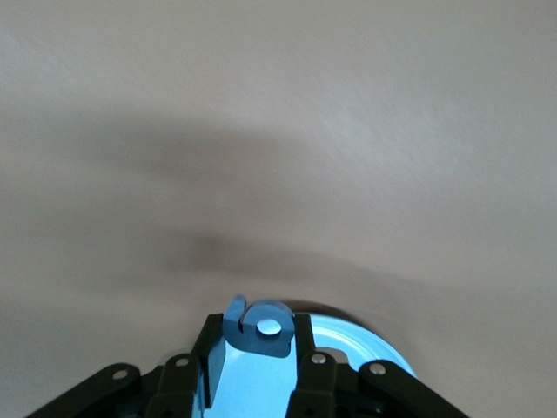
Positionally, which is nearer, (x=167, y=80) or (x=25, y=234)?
(x=167, y=80)

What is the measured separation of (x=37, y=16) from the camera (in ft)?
0.748

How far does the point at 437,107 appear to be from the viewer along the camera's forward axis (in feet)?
0.782

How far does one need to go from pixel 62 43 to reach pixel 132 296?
19.1cm

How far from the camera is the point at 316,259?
26.1cm

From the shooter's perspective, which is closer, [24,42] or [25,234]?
[24,42]

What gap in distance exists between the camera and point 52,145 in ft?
0.804

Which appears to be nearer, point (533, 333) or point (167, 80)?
point (167, 80)

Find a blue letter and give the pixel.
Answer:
[259,329]

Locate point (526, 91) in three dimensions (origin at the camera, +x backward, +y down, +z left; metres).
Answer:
(-0.236, -0.084, -0.173)

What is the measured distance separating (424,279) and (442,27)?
0.601 feet

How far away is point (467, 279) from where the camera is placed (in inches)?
10.35

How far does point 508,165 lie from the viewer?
246 mm

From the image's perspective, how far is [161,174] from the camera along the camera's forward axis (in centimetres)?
24.9

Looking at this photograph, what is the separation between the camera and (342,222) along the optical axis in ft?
0.837

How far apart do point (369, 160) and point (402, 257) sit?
0.261 ft

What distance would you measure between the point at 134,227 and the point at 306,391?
0.206 metres

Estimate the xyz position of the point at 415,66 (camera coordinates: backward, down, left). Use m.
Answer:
(-0.233, -0.100, -0.094)

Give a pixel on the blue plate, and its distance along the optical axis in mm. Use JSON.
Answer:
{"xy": [371, 349], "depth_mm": 263}
